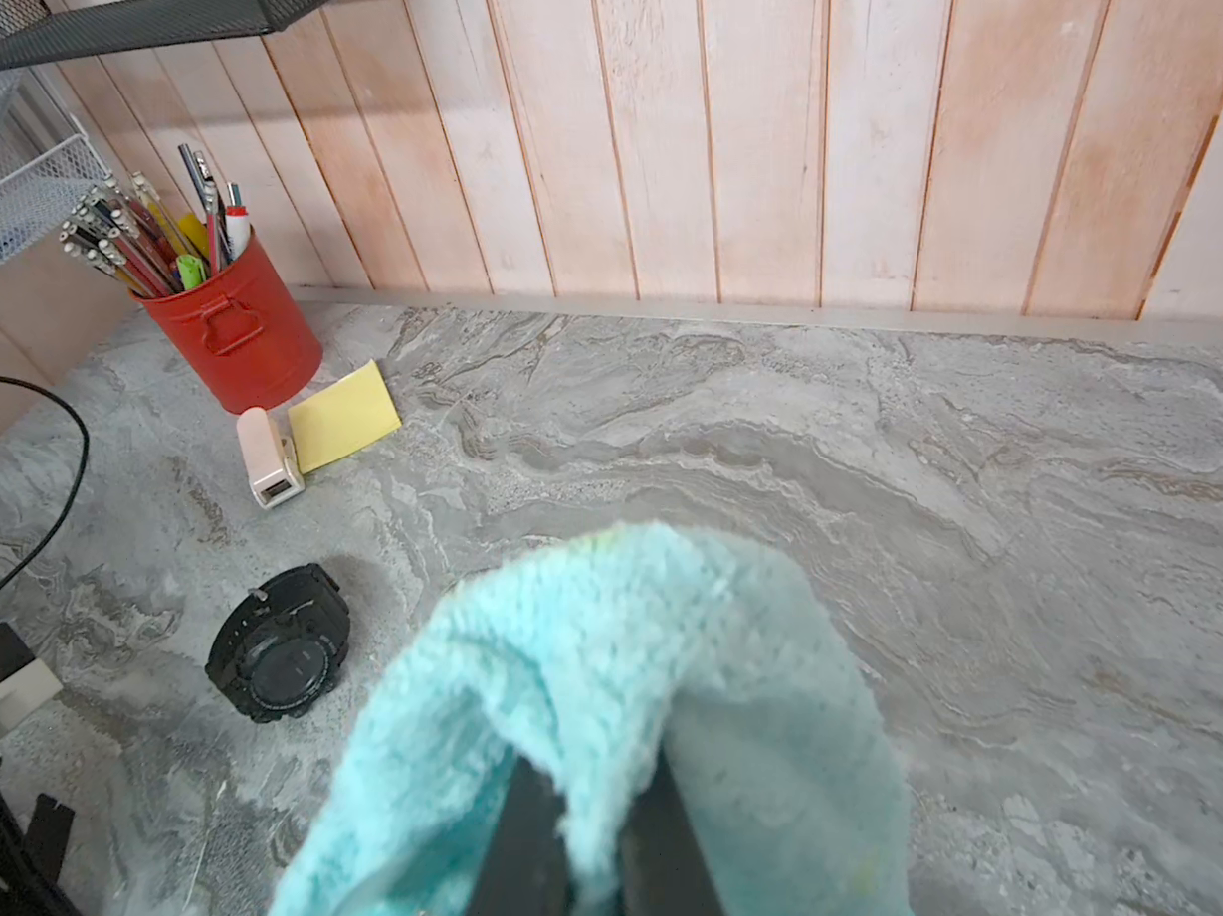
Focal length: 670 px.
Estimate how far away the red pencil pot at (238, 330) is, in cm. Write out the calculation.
Physical size: about 11.0 cm
Edges: (206, 281), (277, 404)
Apparent size = sqrt((277 - 206)^2 + (404 - 281)^2) = 142 px
Distance from the camera = focal length * physical size / apparent size = 670 * 11.0 / 142 = 51.9 cm
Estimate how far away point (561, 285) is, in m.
0.594
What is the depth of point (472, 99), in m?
0.510
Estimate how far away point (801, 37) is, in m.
0.408
